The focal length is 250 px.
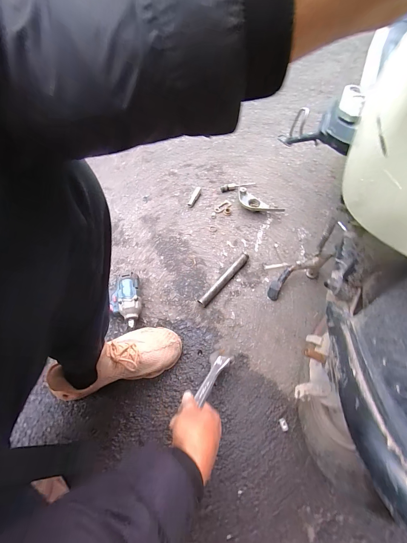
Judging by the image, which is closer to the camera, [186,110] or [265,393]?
[186,110]

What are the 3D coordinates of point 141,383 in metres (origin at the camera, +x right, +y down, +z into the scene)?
(-0.144, 0.261, 0.580)

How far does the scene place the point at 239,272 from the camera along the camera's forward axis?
0.705m

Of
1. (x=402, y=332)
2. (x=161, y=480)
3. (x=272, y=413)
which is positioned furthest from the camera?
(x=272, y=413)

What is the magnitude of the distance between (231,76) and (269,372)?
57.0 centimetres

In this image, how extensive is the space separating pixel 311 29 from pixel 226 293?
573 mm

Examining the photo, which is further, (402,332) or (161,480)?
(161,480)

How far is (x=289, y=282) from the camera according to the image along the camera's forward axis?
0.687m

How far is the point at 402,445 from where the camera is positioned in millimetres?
186

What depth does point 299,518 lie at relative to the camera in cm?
45.4

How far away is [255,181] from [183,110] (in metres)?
0.768

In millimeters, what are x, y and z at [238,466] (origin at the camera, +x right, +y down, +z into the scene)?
(71, 390, 498)

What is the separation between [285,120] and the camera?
1045 millimetres

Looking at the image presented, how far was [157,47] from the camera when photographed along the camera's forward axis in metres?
0.136

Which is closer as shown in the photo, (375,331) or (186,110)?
(186,110)

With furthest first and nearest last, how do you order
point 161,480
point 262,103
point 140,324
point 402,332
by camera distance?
point 262,103
point 140,324
point 161,480
point 402,332

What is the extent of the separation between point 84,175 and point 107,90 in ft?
0.459

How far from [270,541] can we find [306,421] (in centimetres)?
21.6

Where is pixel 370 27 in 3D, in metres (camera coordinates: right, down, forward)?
(0.099, -0.144, 0.147)

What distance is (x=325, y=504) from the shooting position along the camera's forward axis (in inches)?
18.07

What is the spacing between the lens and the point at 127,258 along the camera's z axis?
745 millimetres

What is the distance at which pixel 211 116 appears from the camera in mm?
191

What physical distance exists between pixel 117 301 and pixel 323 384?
19.01 inches
